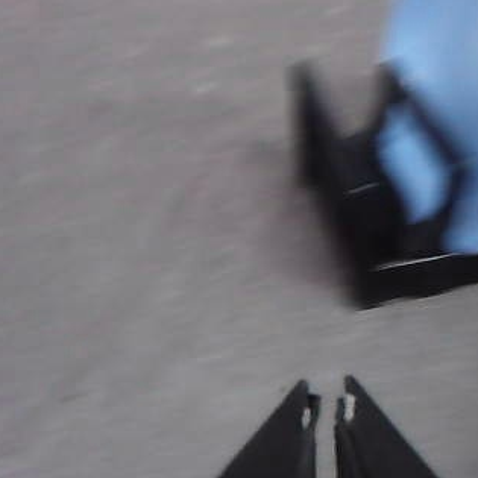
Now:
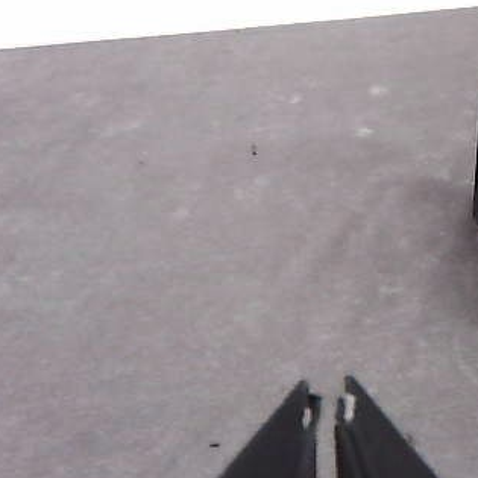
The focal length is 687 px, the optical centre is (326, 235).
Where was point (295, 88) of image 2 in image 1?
[138, 38]
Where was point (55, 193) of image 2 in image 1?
out of view
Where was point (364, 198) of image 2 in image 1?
[205, 159]
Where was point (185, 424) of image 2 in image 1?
[48, 380]
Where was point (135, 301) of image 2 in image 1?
out of view
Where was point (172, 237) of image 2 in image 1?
[23, 203]
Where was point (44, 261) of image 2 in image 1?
out of view
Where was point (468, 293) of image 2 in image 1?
[289, 250]
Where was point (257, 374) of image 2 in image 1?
[109, 332]
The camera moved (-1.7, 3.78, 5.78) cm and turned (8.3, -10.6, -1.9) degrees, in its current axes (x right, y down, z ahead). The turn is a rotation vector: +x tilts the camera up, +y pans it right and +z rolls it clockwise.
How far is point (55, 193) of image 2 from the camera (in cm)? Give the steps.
Same point in image 1: out of view, so can't triangulate
Depth: about 43.5 cm
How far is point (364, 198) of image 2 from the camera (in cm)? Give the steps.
Same point in image 1: (205, 159)
Lens distortion: small
Without the rotation = (205, 159) rotated by (-8.3, 10.6, 1.9) degrees = (335, 258)
Disparity in y = 258 - 198 = 60 px
Pixels from centre = 258 - 235 = 23 px
Depth = (focal length * move down - pixels from centre * move ahead) / disparity = (687 * 3.78 - 23 * 5.78) / 60 = (2596.86 - 132.94) / 60 = 2463.92 / 60 = 41.1 cm
